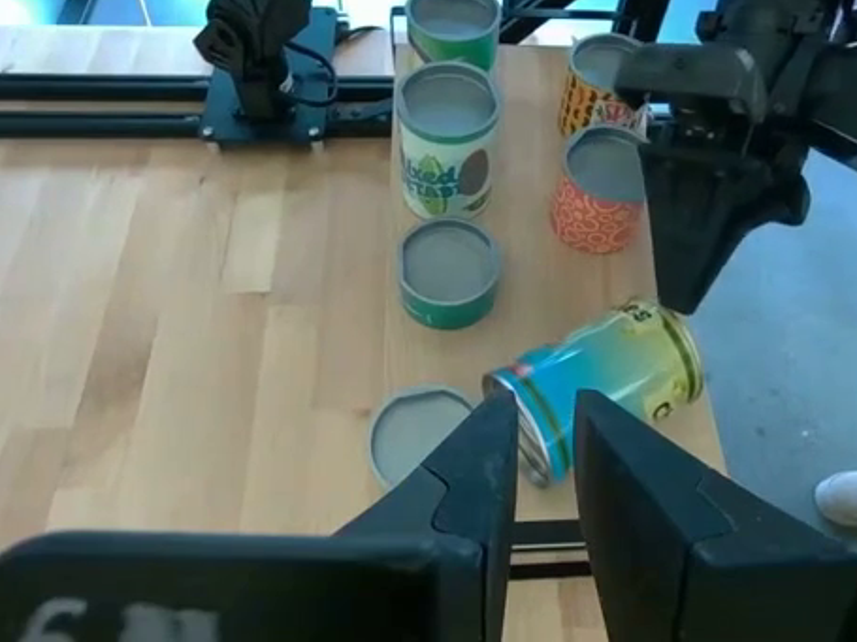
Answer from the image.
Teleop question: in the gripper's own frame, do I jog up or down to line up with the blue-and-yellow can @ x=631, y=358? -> down
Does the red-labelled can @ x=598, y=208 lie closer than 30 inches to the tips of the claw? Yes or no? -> yes
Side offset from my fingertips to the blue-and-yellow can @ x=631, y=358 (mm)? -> right by 66 millimetres
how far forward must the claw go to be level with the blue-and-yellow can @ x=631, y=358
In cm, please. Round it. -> around 19 centimetres
